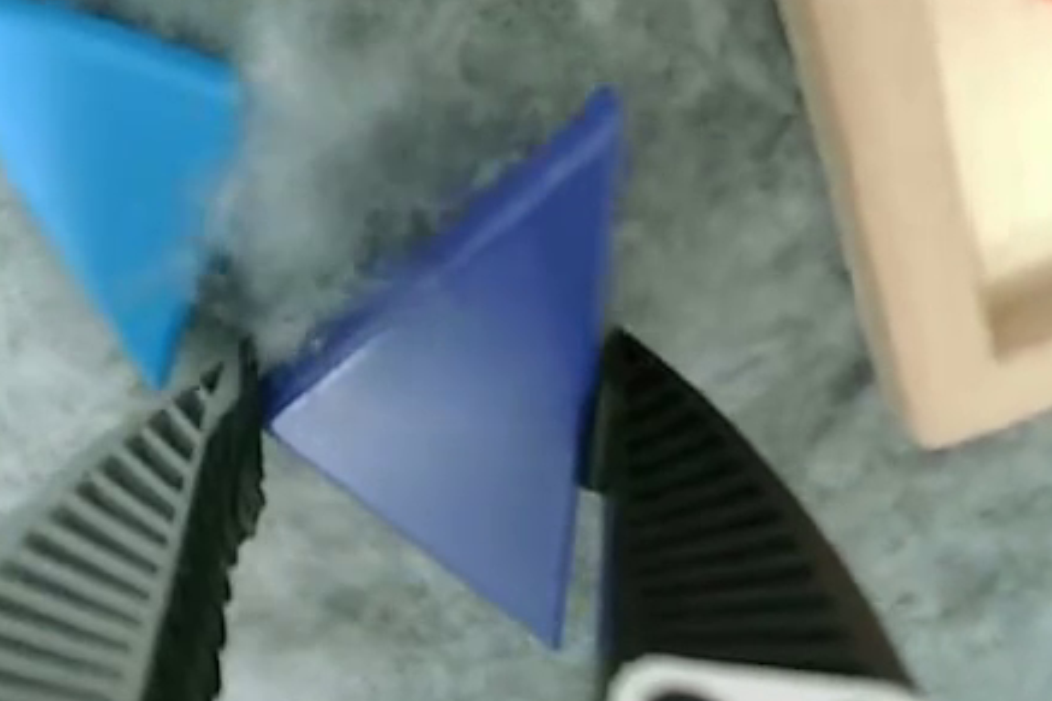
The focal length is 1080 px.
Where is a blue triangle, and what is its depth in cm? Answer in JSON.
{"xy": [107, 121], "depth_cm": 10.0}
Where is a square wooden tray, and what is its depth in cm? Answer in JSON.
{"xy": [988, 126], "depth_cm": 10.8}
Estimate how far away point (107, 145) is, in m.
0.10
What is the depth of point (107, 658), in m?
0.08
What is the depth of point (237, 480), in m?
0.11
